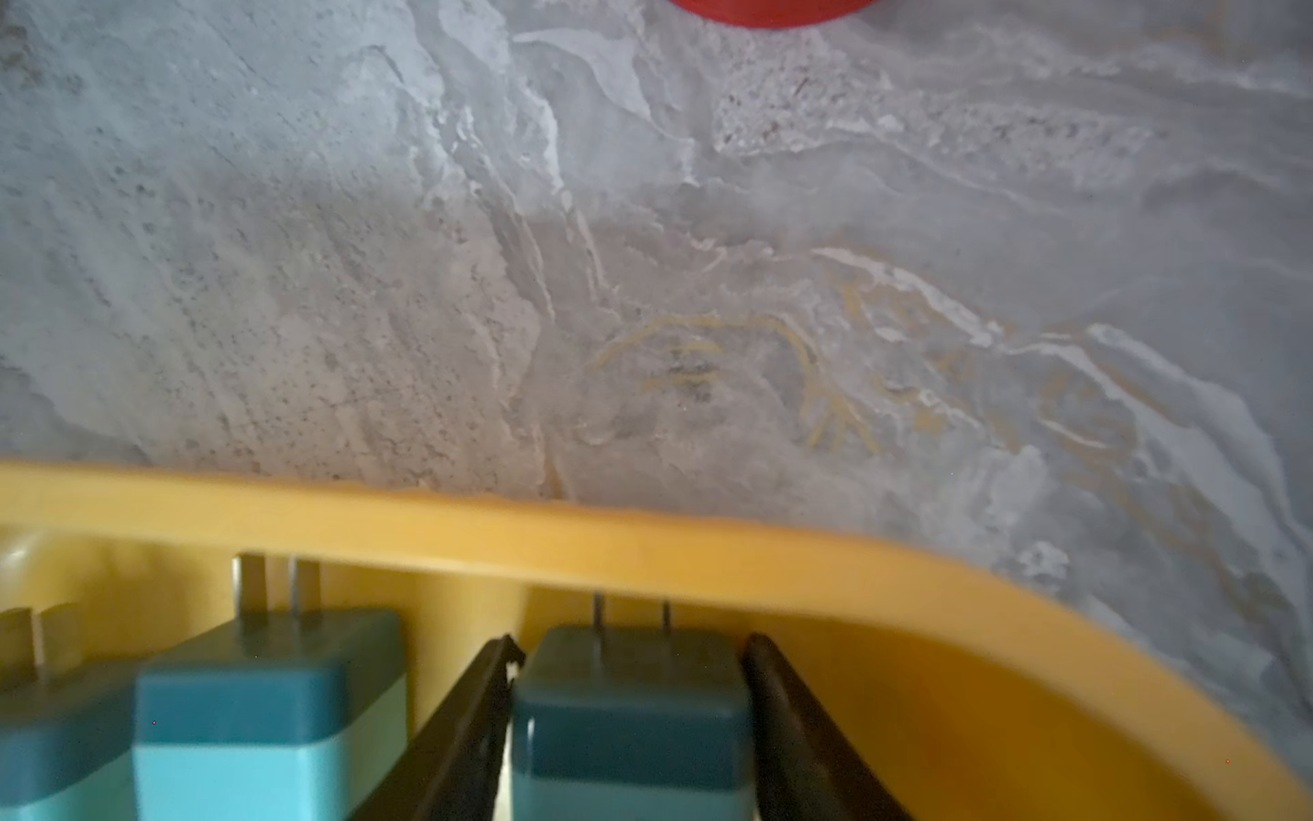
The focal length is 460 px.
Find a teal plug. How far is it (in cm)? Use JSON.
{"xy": [633, 710], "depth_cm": 7.3}
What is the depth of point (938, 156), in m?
0.099
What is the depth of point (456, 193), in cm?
11.2
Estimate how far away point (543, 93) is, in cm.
11.0
